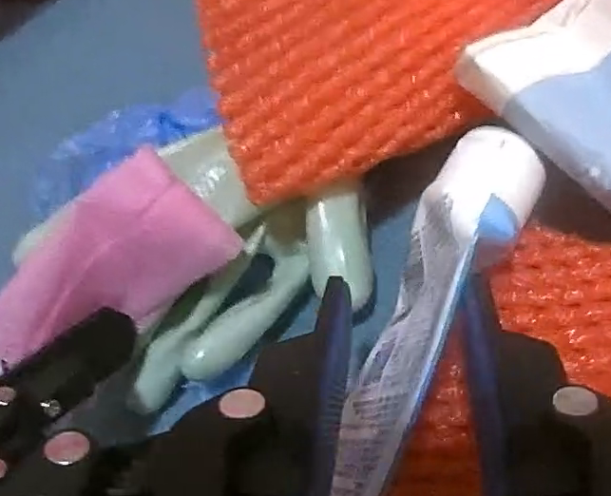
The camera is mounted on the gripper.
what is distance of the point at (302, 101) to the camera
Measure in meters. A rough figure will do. Its depth is about 0.15m.
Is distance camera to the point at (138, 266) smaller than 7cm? No
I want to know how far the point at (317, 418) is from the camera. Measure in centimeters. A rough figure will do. The depth is 9cm.
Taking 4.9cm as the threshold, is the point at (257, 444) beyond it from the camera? Yes
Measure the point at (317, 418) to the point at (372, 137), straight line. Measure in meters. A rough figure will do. I'd say 0.09m.
